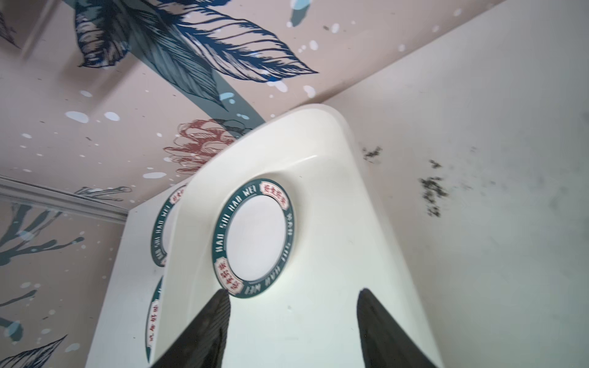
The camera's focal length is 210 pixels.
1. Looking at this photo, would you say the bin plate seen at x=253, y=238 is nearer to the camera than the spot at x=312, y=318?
no
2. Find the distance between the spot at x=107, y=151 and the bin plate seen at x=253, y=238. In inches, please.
16.7
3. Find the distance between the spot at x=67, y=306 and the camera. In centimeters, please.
56.0
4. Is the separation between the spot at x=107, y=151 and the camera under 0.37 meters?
no
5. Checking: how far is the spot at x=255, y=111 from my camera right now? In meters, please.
0.428
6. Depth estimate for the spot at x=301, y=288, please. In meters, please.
0.288
